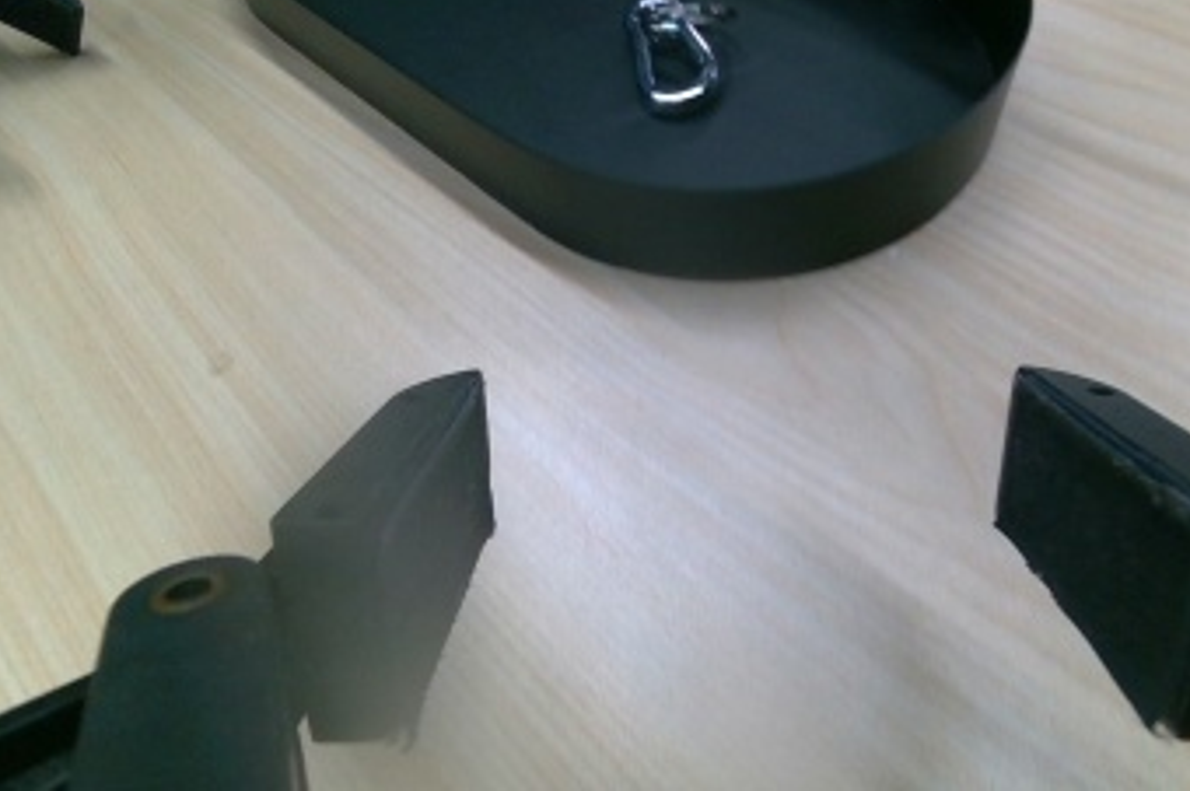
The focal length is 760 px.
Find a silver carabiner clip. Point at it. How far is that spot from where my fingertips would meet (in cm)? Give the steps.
Where the fingertips would meet: pixel (737, 414), depth: about 11.2 cm
Silver carabiner clip: pixel (666, 19), depth: about 23.0 cm
Forward = object depth - fingertip depth = 23.0 - 11.2 = 11.8 cm
Right of the fingertips: about -1.2 cm
Down from the fingertips: about -11.3 cm
Total distance = sqrt(forward^2 + right^2 + down^2) = sqrt(11.8^2 + (-1.2)^2 + (-11.3)^2) = 16.4 cm
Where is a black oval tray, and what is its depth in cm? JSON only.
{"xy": [355, 5], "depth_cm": 26.2}
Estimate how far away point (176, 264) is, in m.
0.20
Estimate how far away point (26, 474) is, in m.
0.17
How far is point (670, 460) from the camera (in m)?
0.16
